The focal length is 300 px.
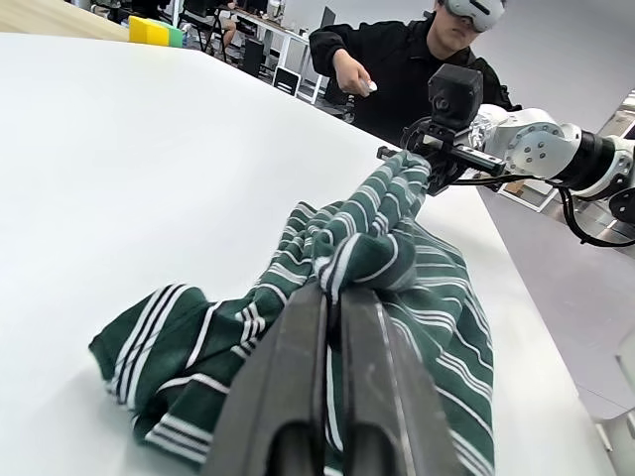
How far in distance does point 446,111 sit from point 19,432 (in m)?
0.35

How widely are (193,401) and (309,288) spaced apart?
0.05 meters

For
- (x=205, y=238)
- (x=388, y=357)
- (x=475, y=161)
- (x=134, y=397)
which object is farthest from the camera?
(x=475, y=161)

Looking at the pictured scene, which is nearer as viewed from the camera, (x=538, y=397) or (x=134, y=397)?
(x=134, y=397)

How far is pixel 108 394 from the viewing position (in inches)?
4.45

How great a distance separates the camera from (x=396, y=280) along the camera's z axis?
0.09 m

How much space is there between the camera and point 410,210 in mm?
135

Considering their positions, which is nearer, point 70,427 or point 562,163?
point 70,427

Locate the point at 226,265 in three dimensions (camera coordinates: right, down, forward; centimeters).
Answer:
(-6.3, 0.5, 19.3)

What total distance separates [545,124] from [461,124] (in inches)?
3.77

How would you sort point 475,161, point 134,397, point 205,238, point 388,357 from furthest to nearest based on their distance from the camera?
point 475,161 > point 205,238 > point 134,397 > point 388,357

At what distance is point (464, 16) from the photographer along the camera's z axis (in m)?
0.83

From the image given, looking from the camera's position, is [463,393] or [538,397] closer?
[463,393]

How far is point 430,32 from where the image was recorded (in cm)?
88.5

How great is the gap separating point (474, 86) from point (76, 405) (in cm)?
34.1

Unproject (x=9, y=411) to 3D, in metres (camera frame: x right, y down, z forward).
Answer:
(-0.109, 0.054, 0.102)

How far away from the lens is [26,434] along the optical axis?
3.86 inches

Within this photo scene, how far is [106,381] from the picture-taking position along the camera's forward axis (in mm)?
101

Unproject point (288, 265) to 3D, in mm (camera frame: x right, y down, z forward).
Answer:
(-13, 3, 112)

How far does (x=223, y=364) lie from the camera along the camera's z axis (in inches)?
3.61

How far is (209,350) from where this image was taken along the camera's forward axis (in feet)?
0.31

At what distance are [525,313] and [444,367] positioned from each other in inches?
8.84
